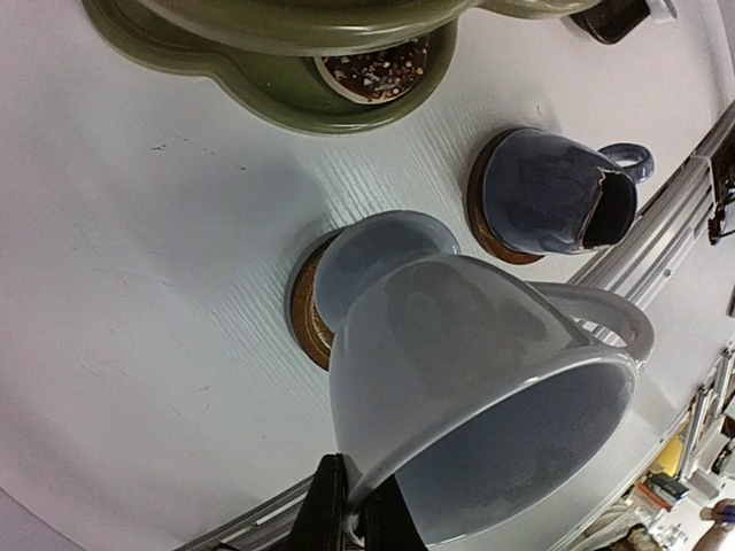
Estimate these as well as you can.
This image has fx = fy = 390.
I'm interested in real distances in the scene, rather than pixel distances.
- Give me the direct distance from the spot at (56, 290) to the spot at (464, 279).
- 245 millimeters
- Which one is less deep in the scene, the spot at (56, 290) or the spot at (269, 18)?
- The spot at (269, 18)
- For the spot at (201, 43) and the spot at (527, 193), which is farther from the camera?
- The spot at (527, 193)
- From the camera, how far is the spot at (581, 138)?
- 299 millimeters
- Estimate the distance from the camera to the spot at (480, 489).
- 121 millimeters
- Give me the range from the camera to the spot at (464, 279).
- 110 millimeters
- how far between the spot at (269, 18) and the spot at (480, 489)
- 163 millimeters
